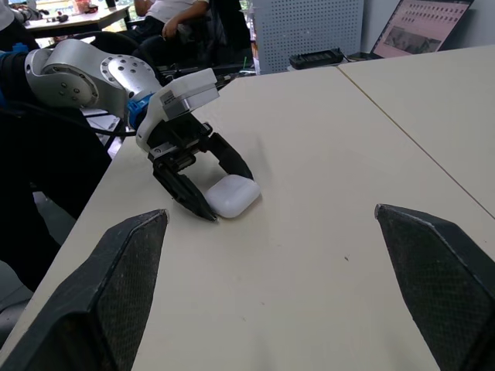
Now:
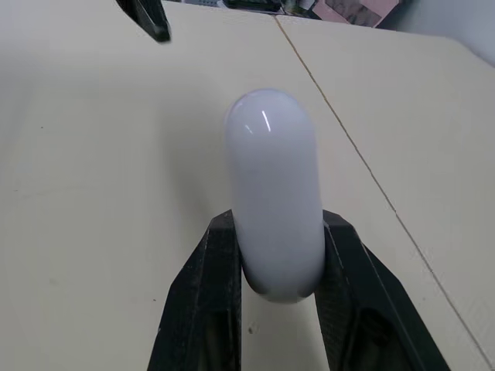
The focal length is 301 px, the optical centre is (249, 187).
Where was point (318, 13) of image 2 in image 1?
[379, 53]
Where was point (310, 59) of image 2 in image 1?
[372, 91]
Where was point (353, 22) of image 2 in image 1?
[415, 51]
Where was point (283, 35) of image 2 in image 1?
[346, 78]
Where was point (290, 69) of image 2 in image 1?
[355, 102]
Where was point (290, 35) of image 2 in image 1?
[352, 77]
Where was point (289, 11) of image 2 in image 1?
[352, 58]
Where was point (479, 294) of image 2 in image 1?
out of view
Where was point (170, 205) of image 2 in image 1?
[282, 197]
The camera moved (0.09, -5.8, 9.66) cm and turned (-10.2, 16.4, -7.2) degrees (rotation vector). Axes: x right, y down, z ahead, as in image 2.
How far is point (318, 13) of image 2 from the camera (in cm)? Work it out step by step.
Same point in image 1: (379, 53)
Lens distortion: small
Without the rotation = (379, 53) rotated by (10.2, -16.4, 7.2) degrees = (312, 11)
Parallax in x = 312 − 318 = -6 px, too small to triangulate
Depth ≈ 96.5 cm
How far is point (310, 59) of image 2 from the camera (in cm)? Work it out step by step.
Same point in image 1: (372, 91)
Lens distortion: small
Without the rotation = (372, 91) rotated by (10.2, -16.4, 7.2) degrees = (299, 49)
Parallax in x = 299 − 310 = -11 px
Pixels from centre = 299 − 249 = 50 px
Depth = (focal length × move right − pixels from centre × move ahead) ÷ parallax = (301 × 0.09 − 50 × 9.66) ÷ (-11) = (27.09 − 483) ÷ (-11) = -455.91 ÷ (-11) = 41.4 cm
